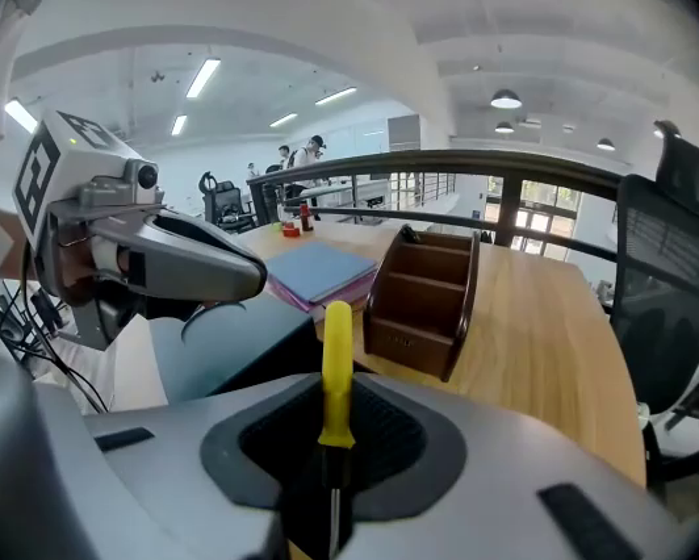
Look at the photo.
- What's the camera depth reading for the brown wooden container in millimeters? No need to be exact. Answer in a sentence. If it isn't there, say n/a.
- That's 214mm.
- Work out how far point 373,143 is from the camera's viewpoint. [millimeters] No need to be exact. Answer in a sentence.
- Its depth is about 4558mm.
- Find out if the yellow-handled screwdriver is farther than 150mm from the camera
If it isn't there, say n/a.
- no
